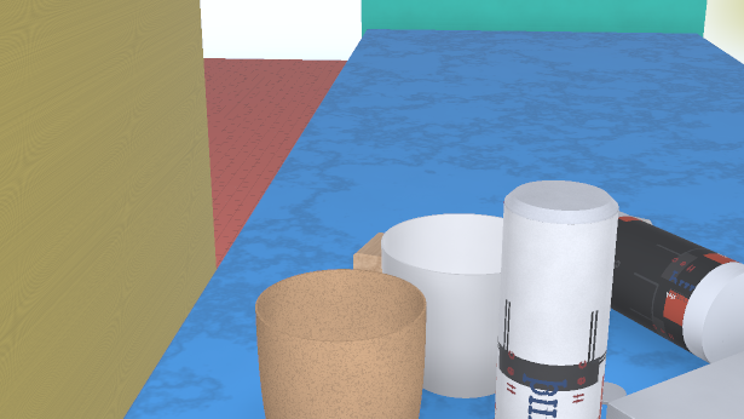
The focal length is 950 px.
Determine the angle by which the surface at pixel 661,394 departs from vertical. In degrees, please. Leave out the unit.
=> 90
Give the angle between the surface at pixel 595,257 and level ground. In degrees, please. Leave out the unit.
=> 90
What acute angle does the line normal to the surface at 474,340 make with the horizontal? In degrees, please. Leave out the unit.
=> 11
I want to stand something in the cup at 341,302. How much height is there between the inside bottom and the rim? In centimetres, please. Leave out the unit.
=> 7.4
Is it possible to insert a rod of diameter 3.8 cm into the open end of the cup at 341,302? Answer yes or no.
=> Yes.
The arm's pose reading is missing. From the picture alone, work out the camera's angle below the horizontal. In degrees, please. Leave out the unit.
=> 19
